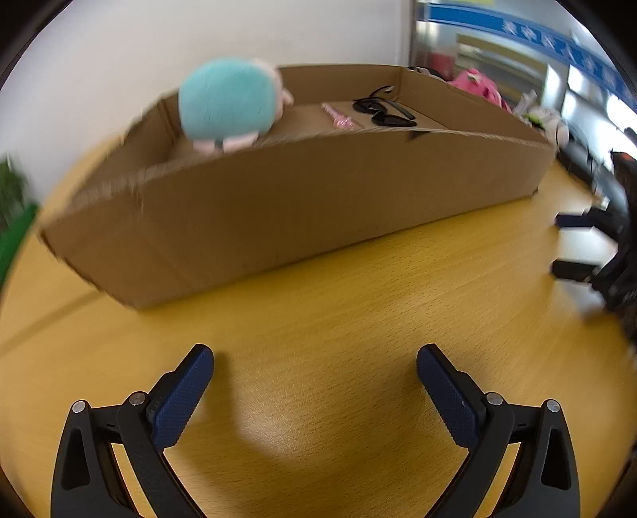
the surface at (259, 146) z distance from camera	2.7 inches
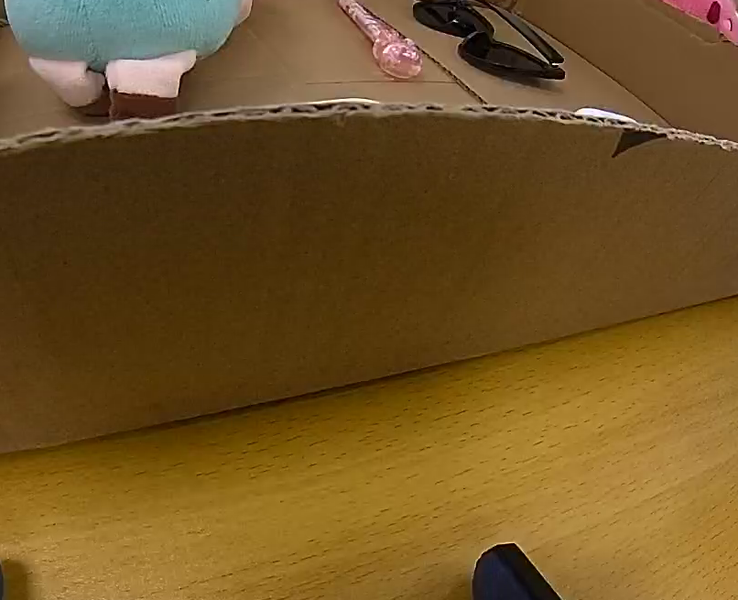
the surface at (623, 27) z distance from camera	13.1 inches
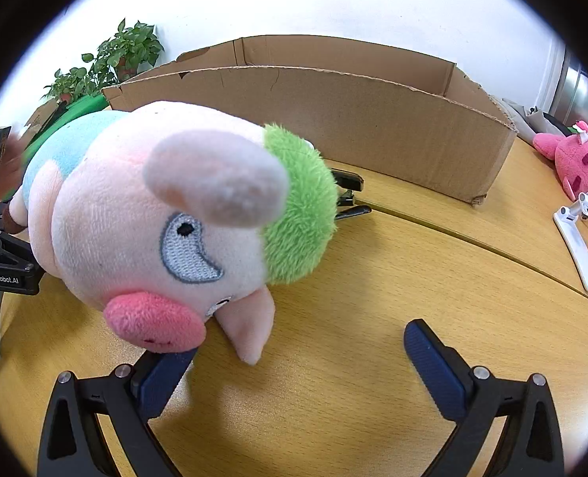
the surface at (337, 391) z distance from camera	3.7 inches
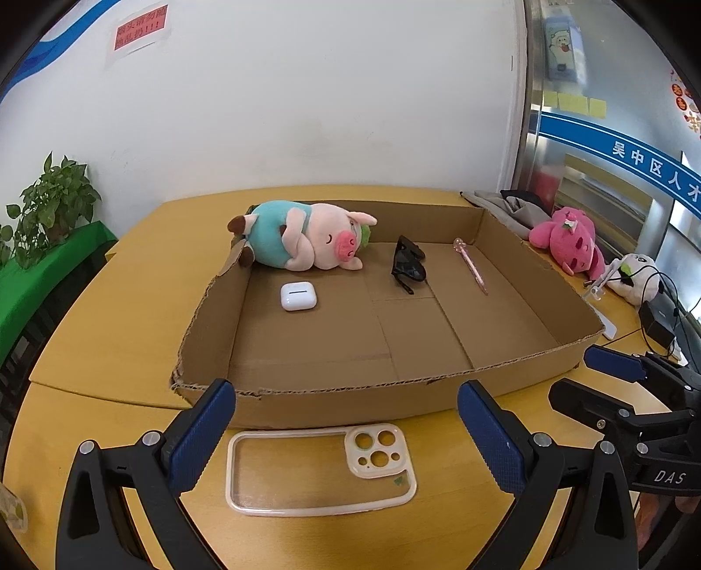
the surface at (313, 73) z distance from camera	23.9 inches
